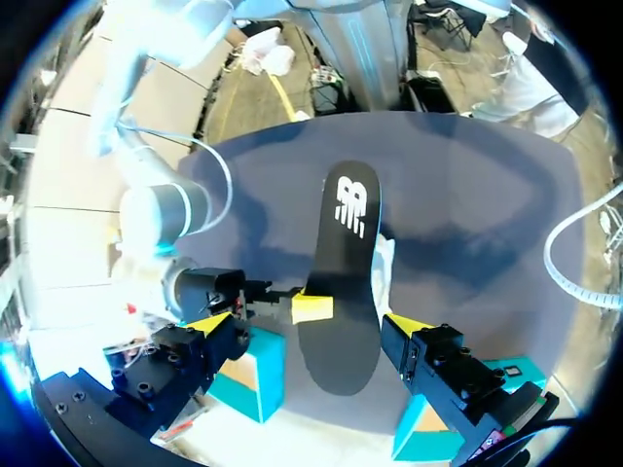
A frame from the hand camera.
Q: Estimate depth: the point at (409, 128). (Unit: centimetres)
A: I'd say 42.6 cm.
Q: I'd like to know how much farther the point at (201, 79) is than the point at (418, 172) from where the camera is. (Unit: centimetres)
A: The point at (201, 79) sits 124.6 cm further back.
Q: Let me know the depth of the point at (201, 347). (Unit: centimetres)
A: It's 6.7 cm away.
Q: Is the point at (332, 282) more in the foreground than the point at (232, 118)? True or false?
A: True.
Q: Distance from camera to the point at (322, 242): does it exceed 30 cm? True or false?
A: False.
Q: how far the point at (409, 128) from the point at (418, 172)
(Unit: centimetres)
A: Estimated: 12.3 cm.
